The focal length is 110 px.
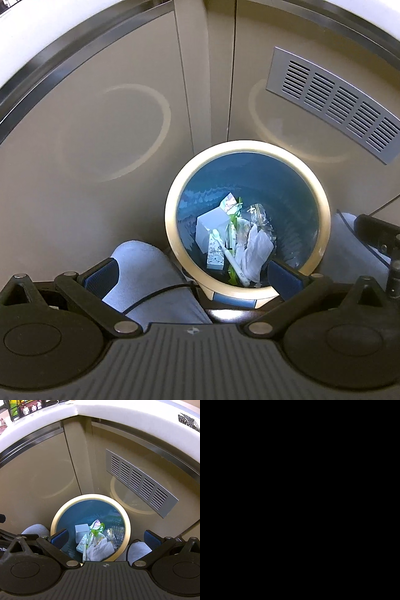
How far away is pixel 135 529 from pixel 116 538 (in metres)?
0.182

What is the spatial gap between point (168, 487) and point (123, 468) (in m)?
0.134

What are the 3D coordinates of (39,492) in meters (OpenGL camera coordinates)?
(-0.221, 0.027, -0.379)

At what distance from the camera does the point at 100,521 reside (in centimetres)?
60.3

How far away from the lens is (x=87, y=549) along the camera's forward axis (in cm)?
48.7

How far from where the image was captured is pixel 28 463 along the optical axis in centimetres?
28.5

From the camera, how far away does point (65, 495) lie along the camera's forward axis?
18.82 inches

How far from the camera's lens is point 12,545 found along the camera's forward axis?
0.067 metres

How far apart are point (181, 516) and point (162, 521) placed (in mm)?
72

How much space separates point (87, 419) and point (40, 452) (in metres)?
0.170

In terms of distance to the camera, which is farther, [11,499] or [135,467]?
[11,499]

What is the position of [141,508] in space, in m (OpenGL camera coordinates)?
(0.125, -0.025, -0.330)

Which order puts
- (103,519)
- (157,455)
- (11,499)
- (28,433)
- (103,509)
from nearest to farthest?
1. (157,455)
2. (28,433)
3. (11,499)
4. (103,509)
5. (103,519)

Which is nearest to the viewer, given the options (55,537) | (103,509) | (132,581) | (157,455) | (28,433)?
(132,581)

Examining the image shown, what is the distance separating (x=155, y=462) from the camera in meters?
0.202

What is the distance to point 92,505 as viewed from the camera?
49.7cm

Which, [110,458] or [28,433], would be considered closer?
[28,433]

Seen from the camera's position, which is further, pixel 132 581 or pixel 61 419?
pixel 61 419

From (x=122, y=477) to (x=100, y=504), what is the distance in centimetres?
18.7

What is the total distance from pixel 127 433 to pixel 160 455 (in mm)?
88

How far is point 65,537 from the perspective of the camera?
0.124m

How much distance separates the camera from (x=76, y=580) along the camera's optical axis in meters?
0.043

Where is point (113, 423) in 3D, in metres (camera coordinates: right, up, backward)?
(0.029, 0.180, -0.226)
